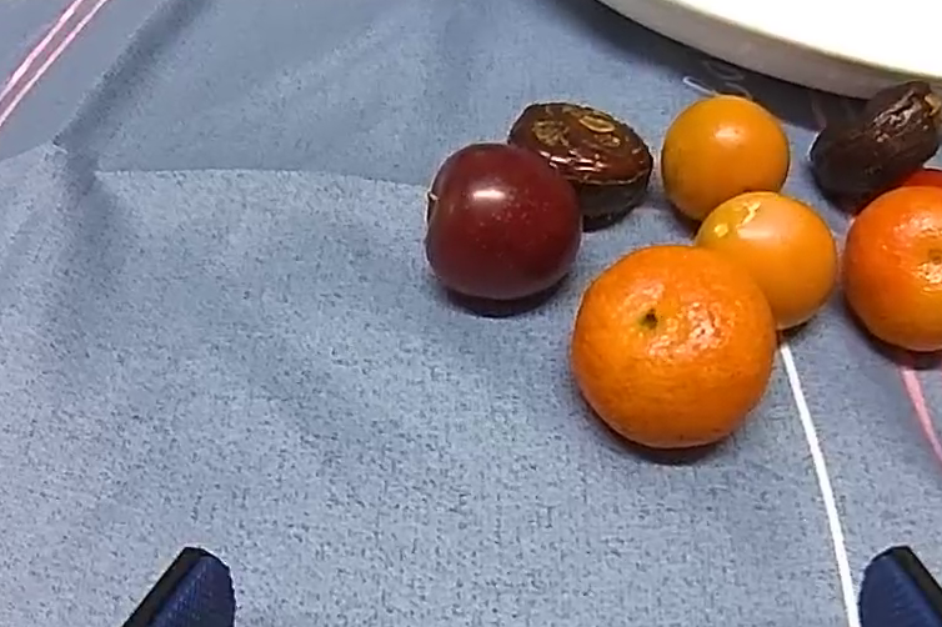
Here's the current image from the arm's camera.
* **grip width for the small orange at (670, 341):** 4 cm
